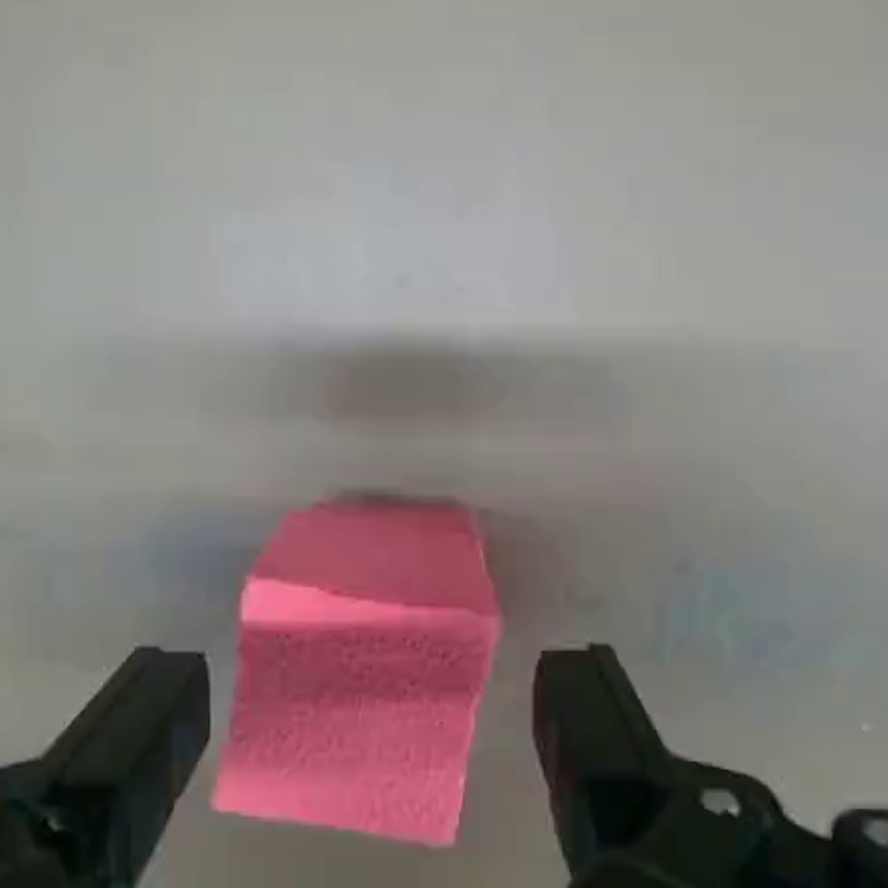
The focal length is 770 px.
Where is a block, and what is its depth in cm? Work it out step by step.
Location: (368, 612)
Endpoints: (239, 643), (483, 682)
Span in pixels = √((483 − 239)² + (682 − 643)²) = 247 px
Real span ≈ 5.6 cm
Depth = focal length × real span ÷ span in pixels = 770 × 5.6 ÷ 247 = 17.5 cm
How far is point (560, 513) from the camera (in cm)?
29.4
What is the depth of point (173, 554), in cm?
29.3
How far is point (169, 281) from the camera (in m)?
0.28
